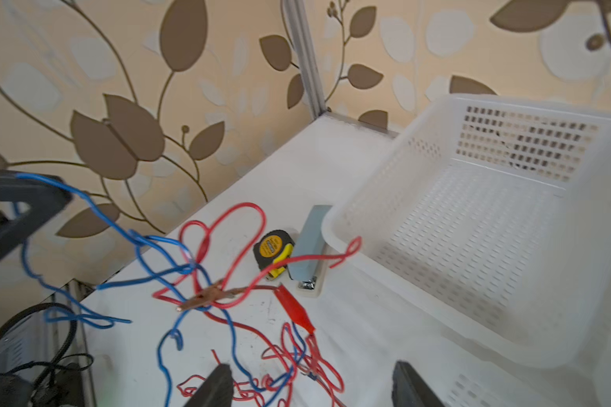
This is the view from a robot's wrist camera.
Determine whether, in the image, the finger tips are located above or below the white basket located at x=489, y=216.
below
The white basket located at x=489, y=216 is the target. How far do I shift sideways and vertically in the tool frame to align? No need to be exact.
27 centimeters to the right and 8 centimeters down
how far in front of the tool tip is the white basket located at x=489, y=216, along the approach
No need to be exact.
30 centimeters
